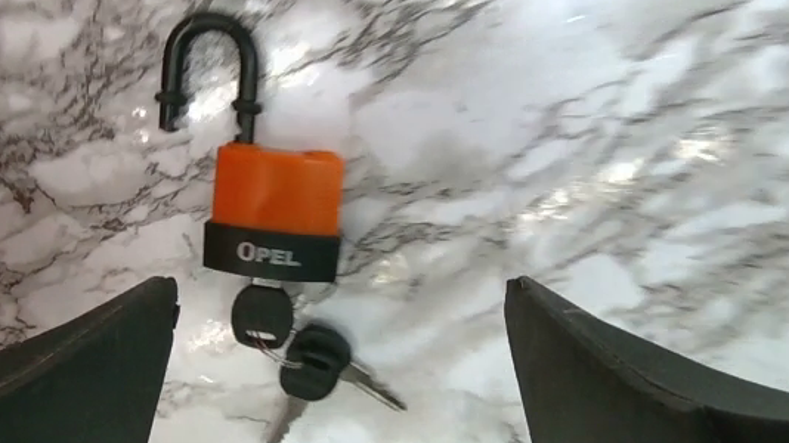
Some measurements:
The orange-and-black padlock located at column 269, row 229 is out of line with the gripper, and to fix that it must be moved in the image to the right.
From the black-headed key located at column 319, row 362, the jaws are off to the right as seen in the photo.
